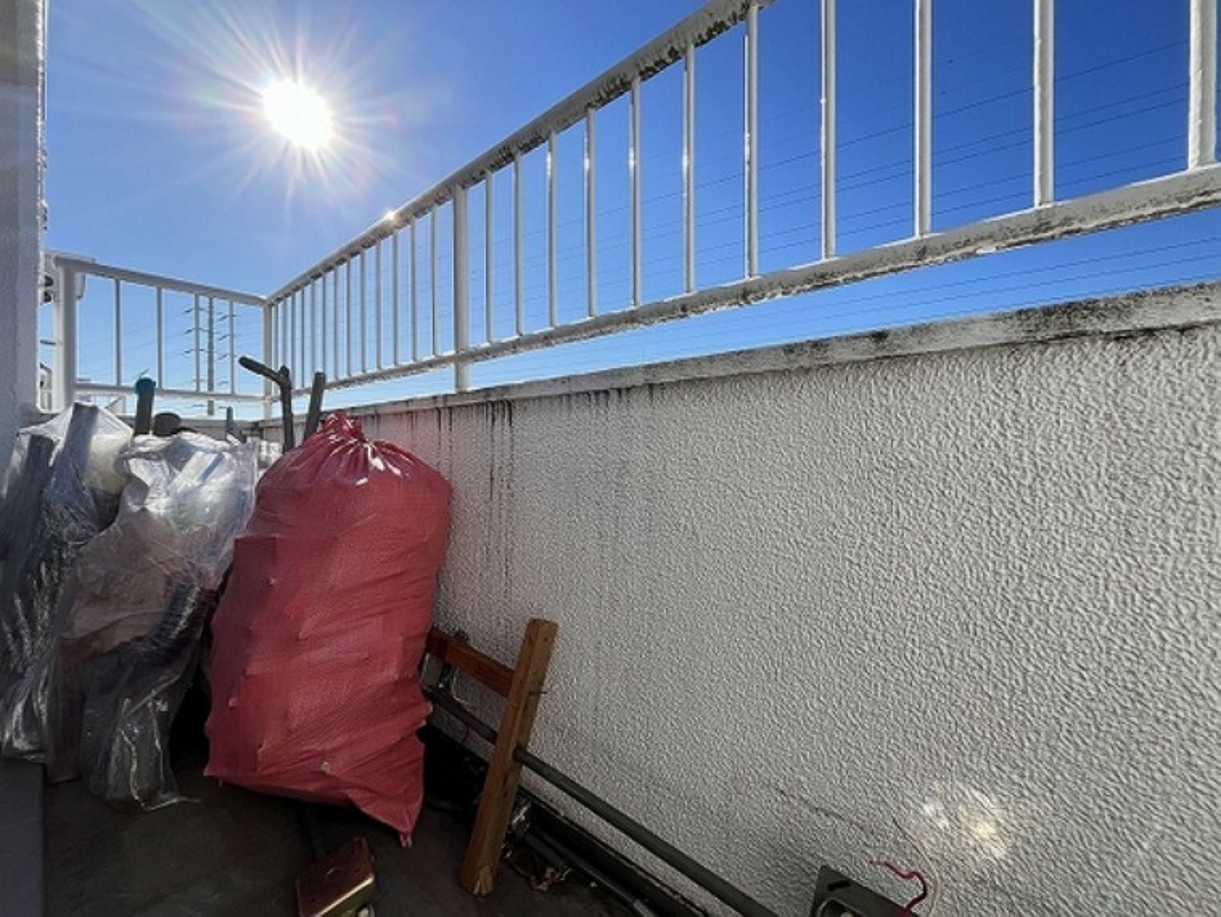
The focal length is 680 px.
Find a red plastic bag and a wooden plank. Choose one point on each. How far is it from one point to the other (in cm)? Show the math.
Red plastic bag: pixel (332, 626), depth: about 125.5 cm
Wooden plank: pixel (505, 760), depth: about 124.0 cm
Gap across the image: about 40.0 cm
Depth gap = 125.5 - 124.0 = 1.5 cm
Straight-line distance = sqrt(gap across the image^2 + depth gap^2) = sqrt(40.0^2 + 1.5^2) = 40.0 cm
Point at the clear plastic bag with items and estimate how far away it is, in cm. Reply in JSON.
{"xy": [148, 610], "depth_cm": 150.1}
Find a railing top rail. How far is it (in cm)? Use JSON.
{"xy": [158, 280], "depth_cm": 280.5}
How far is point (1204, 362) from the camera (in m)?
0.703
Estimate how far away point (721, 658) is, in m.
1.047
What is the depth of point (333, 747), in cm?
122.7
